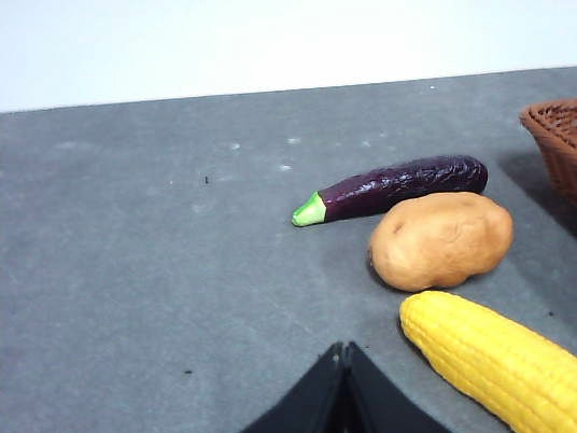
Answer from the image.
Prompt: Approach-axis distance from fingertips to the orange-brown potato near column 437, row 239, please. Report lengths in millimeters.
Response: Approx. 168 millimeters.

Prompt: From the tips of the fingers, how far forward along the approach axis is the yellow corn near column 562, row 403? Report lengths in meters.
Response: Roughly 0.056 meters.

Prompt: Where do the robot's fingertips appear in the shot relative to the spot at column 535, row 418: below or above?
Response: The robot's fingertips appear above the spot at column 535, row 418 in the shot.

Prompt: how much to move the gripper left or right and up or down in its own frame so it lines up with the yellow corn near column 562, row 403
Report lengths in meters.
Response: The sideways and vertical offset from the gripper's axis to the yellow corn near column 562, row 403 is 0.091 meters to the right and 0.056 meters down.

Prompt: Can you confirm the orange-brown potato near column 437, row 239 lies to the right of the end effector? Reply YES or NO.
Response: YES.

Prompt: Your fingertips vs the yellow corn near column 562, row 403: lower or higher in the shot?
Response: In the shot, the fingertips appear higher than the yellow corn near column 562, row 403.

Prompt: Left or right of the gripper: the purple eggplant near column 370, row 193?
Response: Right.

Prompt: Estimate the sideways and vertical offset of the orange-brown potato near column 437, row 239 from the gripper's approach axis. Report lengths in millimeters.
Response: You'd move 57 millimeters to the right and 21 millimeters down.

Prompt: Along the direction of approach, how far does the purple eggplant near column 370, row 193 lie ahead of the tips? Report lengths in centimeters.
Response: Still 27.2 centimeters.

